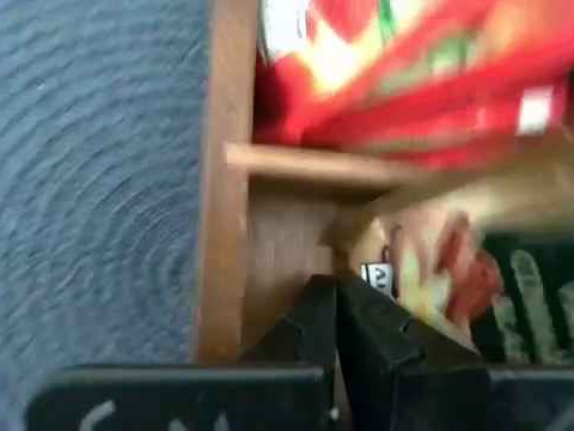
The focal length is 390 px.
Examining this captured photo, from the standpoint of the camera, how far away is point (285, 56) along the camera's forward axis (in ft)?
0.295

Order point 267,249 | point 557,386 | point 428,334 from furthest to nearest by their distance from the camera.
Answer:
point 267,249 > point 428,334 > point 557,386

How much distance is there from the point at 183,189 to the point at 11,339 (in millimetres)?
60

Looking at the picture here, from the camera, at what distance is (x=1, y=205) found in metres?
0.104

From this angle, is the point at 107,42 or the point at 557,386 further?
the point at 107,42

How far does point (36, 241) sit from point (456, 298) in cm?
10.9

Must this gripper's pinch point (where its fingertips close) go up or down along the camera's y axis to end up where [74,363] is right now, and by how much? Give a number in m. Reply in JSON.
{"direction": "down", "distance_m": 0.022}

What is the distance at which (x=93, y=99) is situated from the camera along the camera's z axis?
0.366 ft

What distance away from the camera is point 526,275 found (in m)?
0.075

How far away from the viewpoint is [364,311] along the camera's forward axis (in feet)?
0.247

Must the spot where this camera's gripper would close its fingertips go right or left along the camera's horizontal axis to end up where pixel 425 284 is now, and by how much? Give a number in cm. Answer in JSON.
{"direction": "right", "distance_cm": 2.0}

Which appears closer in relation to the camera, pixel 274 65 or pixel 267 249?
pixel 274 65

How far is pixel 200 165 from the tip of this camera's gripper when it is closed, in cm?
5.2

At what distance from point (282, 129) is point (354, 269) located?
42mm

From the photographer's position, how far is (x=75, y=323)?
0.352 feet

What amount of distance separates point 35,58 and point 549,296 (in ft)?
0.455

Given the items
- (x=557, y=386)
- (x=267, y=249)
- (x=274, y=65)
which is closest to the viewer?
(x=557, y=386)

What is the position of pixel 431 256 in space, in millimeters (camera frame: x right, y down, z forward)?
(34, 10, 91)

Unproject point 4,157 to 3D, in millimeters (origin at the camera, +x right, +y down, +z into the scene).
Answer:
(-76, -16, 105)

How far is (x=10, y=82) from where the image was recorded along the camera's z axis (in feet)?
0.349

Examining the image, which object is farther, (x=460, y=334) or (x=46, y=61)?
(x=46, y=61)

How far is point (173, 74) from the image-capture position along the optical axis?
0.385ft

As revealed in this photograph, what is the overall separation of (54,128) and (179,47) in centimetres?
4.3

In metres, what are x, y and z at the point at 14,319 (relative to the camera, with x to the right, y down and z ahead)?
(-0.073, 0.028, 0.104)

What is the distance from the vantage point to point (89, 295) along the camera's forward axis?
0.356 ft

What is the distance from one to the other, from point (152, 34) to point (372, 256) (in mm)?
92

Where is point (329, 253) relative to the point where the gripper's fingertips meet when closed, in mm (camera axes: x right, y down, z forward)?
(-1, -8, 6)
